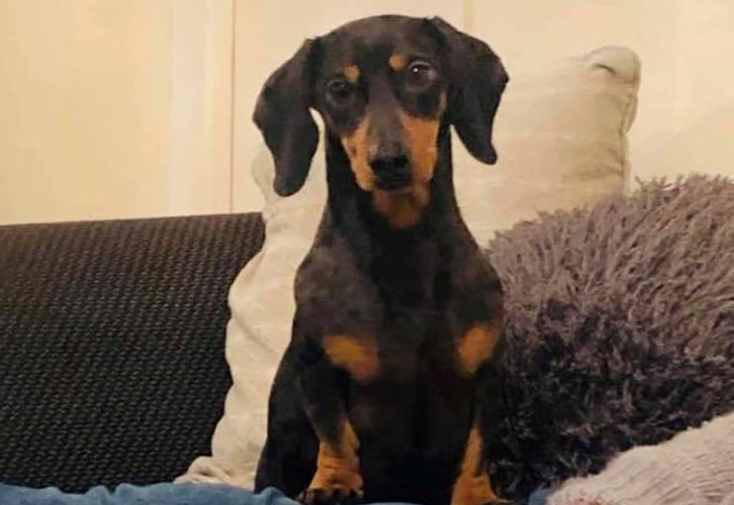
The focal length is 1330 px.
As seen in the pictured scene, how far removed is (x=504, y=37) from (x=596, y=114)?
1.30ft

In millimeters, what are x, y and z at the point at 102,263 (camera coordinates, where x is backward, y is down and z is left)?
(-1363, 12, 272)

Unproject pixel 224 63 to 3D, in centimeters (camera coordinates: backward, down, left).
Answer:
(-173, -25, 19)

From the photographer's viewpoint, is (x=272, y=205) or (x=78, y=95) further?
(x=78, y=95)

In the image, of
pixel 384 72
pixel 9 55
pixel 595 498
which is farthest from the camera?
pixel 9 55

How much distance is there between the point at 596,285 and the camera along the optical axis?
0.98 meters

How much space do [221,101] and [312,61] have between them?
80 cm

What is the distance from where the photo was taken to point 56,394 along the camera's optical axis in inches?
51.6

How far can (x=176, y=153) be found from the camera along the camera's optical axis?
5.85 ft

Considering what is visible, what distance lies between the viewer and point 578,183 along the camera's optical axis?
1201 mm

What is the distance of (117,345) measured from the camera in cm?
132

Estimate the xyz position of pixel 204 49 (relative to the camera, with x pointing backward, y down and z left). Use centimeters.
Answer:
(-175, -27, 21)

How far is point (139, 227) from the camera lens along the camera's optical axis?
1.40 meters

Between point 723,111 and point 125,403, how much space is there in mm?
713

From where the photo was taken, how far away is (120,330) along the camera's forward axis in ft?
4.36

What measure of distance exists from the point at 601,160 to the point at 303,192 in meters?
0.28

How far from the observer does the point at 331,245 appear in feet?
3.13

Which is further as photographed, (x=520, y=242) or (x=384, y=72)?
(x=520, y=242)

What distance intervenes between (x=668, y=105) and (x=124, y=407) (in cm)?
69

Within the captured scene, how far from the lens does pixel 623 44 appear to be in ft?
5.01

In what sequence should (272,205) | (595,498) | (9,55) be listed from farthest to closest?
(9,55) > (272,205) > (595,498)

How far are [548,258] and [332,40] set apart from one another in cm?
25

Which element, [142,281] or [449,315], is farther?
[142,281]
